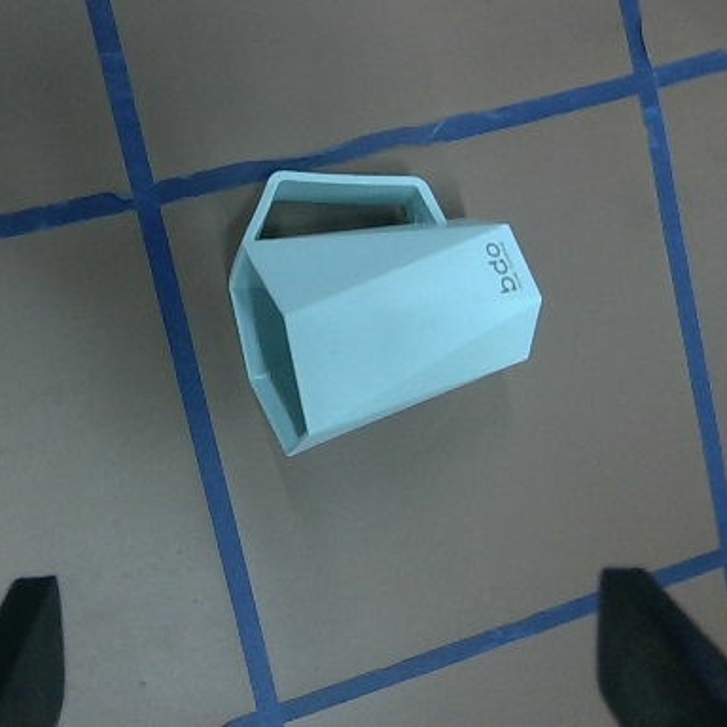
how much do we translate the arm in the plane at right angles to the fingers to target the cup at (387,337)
Correction is 3.5 cm right and 1.8 cm up.
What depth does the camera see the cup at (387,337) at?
Roughly 31.6 cm.
